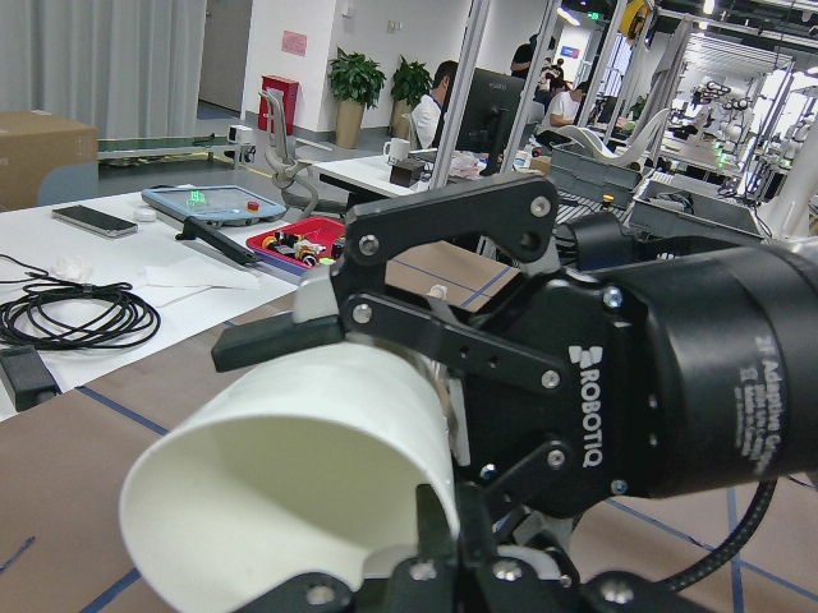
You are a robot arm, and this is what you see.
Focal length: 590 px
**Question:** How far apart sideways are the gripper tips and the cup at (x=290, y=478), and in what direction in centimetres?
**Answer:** From here, 5.0 centimetres left.

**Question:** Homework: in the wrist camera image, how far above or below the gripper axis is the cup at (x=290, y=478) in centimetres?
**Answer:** You need 0.3 centimetres up.

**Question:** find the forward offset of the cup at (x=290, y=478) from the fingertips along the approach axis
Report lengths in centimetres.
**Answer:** Looks like 2.2 centimetres.

